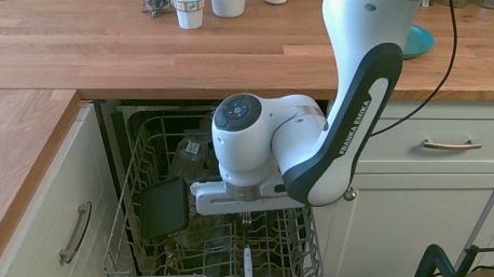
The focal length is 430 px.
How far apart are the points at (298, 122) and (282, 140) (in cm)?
3.5
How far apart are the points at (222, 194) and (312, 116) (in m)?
0.213
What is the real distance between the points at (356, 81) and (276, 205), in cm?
32.3
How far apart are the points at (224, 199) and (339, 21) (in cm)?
37.3
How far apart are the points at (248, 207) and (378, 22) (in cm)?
40.2
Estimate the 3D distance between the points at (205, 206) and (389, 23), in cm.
43.5
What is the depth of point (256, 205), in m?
0.751
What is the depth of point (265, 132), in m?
0.606
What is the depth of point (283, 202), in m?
0.744
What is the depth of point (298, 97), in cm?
64.1
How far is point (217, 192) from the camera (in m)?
0.721
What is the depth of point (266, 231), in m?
0.836
